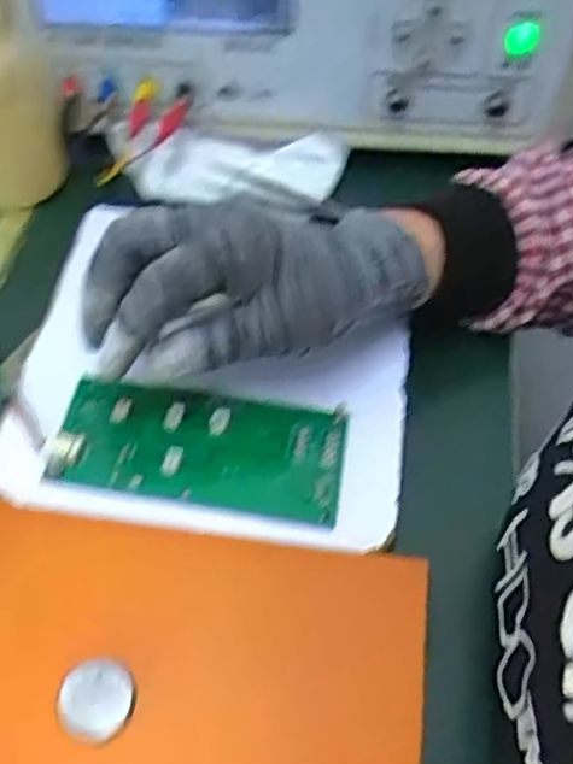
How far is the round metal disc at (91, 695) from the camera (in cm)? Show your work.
Edge pixels: (96, 658), (96, 744)
Actual size ≈ 3.3 cm
Size in the image = 744 − 658 = 86 px
Focal length ≈ 800 px
Distance from the camera = focal length × actual size / size in the image = 800 × 3.3 / 86 = 30.7 cm
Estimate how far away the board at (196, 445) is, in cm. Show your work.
Edge pixels: (48, 441), (340, 485)
Actual size ≈ 13.8 cm
Size in the image = √((340 − 48)² + (485 − 441)²) = 295 px
Distance from the camera = focal length × actual size / size in the image = 800 × 13.8 / 295 = 37.4 cm
